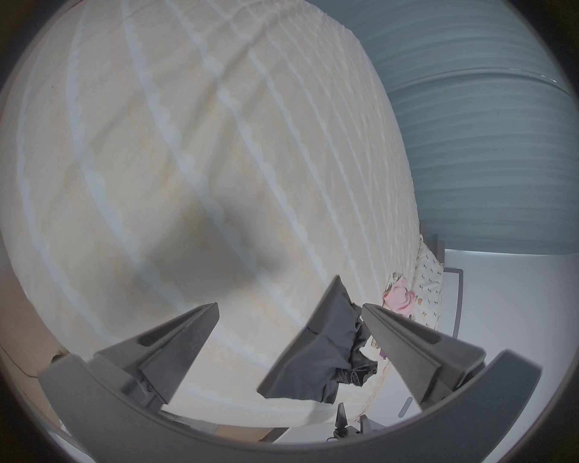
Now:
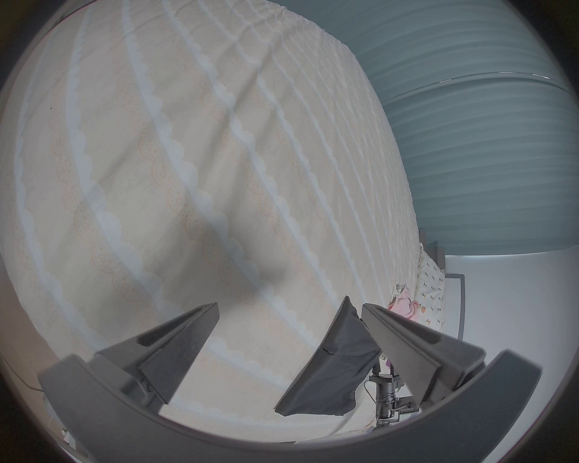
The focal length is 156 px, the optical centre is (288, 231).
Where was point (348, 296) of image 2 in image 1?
[339, 276]
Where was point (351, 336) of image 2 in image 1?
[341, 318]
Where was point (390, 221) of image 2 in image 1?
[389, 206]
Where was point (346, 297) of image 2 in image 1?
[337, 276]
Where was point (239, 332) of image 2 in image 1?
[217, 300]
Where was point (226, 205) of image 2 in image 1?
[207, 166]
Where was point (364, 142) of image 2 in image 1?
[363, 123]
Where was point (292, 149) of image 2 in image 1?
[282, 119]
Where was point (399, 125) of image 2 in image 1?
[403, 114]
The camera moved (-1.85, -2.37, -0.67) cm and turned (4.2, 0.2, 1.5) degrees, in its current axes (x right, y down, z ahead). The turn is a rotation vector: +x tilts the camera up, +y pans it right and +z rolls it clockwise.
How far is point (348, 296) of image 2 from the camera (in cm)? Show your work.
Same point in image 1: (339, 276)
Lens distortion: too large to triangulate
Depth ≈ 27.3 cm
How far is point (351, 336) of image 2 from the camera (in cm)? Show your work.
Same point in image 1: (341, 318)
Lens distortion: too large to triangulate
Depth ≈ 24.3 cm
